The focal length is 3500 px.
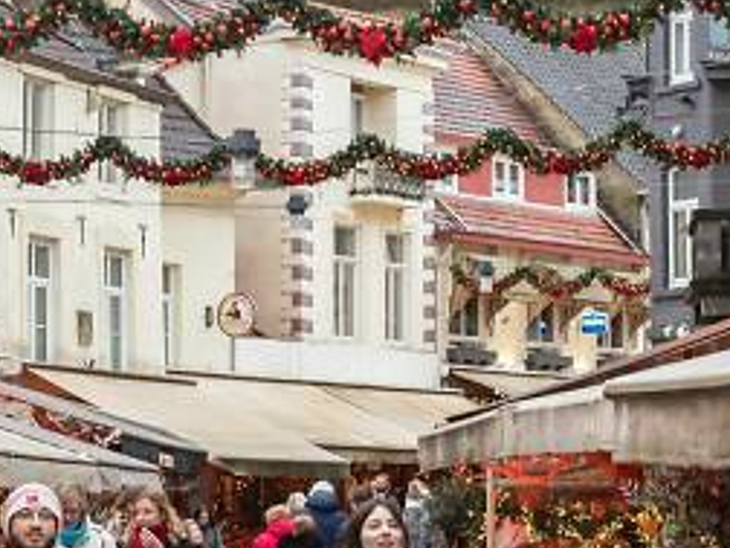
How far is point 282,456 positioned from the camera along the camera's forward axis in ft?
177

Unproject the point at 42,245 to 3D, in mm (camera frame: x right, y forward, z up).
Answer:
(-4922, 53304, 442)

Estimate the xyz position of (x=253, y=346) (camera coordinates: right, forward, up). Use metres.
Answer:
(-1.97, 61.91, -1.28)

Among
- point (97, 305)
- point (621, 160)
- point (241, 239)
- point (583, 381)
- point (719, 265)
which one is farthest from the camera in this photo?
point (621, 160)

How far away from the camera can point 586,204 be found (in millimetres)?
75966

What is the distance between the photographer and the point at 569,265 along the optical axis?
7379cm

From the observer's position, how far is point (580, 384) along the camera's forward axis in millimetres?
24992

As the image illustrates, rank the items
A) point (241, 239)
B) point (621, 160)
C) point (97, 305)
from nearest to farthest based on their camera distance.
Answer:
1. point (97, 305)
2. point (241, 239)
3. point (621, 160)

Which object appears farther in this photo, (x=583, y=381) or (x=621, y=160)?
(x=621, y=160)

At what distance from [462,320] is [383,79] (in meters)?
6.88

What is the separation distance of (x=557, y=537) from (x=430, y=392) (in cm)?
3824

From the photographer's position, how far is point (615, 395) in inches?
544

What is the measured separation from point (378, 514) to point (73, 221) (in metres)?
41.5

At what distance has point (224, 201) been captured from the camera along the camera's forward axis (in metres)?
60.7

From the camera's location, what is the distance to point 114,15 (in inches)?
1120

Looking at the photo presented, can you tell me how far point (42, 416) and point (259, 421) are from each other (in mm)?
16007

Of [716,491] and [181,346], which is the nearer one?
[716,491]

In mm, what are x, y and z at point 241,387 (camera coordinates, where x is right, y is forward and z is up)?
(-2125, 60354, -1950)

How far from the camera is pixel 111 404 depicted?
52267mm

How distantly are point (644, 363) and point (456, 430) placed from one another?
90.9 inches

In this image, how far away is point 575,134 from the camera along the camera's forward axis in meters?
78.9

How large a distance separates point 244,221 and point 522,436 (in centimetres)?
4480

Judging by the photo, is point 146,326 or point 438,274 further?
point 438,274
